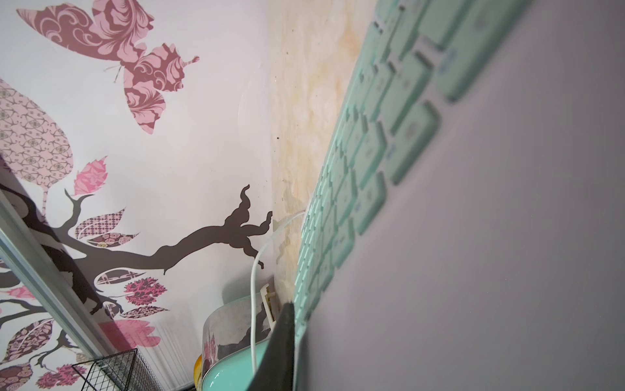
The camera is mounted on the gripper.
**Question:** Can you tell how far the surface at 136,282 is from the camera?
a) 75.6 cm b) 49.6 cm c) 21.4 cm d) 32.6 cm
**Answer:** b)

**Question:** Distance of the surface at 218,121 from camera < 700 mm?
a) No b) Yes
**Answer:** b)

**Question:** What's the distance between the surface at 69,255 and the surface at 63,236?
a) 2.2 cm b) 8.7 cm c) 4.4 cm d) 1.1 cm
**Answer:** c)

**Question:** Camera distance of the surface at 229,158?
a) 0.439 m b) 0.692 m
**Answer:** a)

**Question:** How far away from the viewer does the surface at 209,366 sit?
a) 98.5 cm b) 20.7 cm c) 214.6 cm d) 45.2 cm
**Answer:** d)

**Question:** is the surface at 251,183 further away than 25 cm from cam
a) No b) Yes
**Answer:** b)

